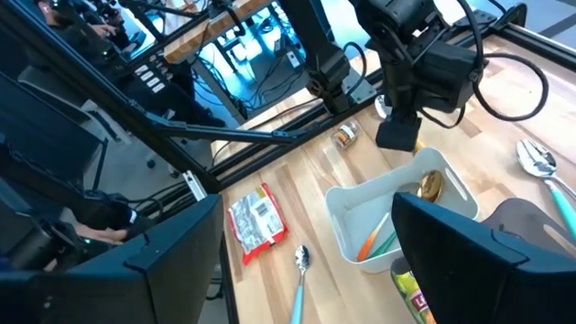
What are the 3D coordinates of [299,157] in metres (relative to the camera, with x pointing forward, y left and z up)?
(0.685, -0.027, 0.010)

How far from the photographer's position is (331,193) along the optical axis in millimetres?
492

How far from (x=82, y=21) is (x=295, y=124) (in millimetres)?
1498

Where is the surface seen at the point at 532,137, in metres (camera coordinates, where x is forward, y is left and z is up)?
(0.485, -0.401, 0.040)

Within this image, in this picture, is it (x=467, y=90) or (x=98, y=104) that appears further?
(x=98, y=104)

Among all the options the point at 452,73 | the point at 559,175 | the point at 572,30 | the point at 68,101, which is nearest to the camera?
the point at 452,73

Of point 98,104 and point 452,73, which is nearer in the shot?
point 452,73

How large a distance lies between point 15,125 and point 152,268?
10.993 feet

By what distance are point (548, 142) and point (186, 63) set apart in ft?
5.94

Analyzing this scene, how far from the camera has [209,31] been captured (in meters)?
1.47

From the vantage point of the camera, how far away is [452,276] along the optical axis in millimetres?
76

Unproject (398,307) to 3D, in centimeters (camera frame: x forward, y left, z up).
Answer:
(43.2, -16.0, -21.2)

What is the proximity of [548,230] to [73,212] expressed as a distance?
838mm

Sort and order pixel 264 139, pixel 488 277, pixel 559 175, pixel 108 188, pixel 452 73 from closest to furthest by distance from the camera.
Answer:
pixel 488 277 → pixel 452 73 → pixel 559 175 → pixel 264 139 → pixel 108 188

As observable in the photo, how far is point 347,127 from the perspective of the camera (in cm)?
63.4

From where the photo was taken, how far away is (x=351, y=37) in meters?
2.21

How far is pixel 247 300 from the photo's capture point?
1.772 feet

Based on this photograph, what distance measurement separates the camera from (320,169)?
0.64 metres

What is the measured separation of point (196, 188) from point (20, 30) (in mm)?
391

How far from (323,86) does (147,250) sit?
22.65 inches

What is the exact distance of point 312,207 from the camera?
23.41 inches

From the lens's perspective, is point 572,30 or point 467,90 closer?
point 467,90

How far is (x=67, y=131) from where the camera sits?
9.478ft
